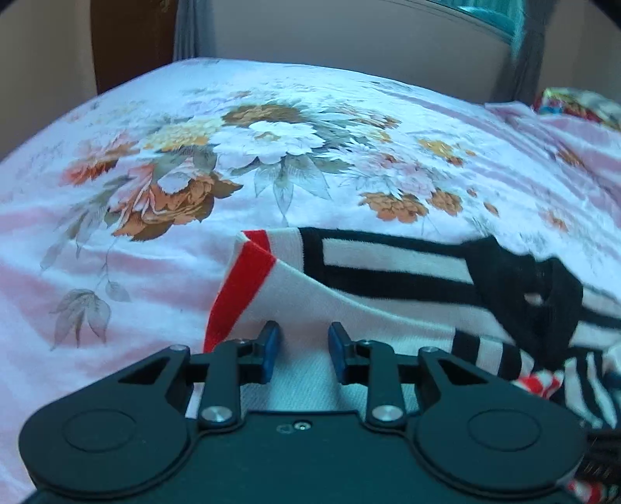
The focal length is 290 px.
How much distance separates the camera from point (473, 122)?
1.669ft

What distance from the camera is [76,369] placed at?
0.407 ft

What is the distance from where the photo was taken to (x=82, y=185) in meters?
0.247

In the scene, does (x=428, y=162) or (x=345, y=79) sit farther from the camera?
(x=345, y=79)

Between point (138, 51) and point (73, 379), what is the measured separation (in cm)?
213.0

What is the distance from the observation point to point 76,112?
0.432 metres

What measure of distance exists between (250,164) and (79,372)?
9.34 inches

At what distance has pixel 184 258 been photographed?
18.8cm

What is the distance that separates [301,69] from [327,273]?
79.2 centimetres

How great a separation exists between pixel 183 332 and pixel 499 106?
1.061 m

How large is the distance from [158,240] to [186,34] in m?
1.666

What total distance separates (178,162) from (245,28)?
1.557 meters

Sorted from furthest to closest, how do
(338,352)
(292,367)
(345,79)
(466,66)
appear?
(466,66), (345,79), (292,367), (338,352)

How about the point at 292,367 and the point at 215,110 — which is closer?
the point at 292,367

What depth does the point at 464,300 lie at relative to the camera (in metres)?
0.173

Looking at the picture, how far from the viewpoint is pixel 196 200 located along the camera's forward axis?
0.233 m

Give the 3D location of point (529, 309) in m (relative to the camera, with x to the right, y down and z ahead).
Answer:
(0.177, 0.037, 0.173)

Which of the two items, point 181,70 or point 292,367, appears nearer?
point 292,367

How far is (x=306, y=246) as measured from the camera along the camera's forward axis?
0.574 feet

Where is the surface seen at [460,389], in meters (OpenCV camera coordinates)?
(0.043, 0.034, 0.065)

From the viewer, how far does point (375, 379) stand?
0.077 meters

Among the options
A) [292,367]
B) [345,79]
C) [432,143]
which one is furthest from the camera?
[345,79]

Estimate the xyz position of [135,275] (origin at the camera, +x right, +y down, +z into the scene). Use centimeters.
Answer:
(-11.5, 0.9, 17.5)
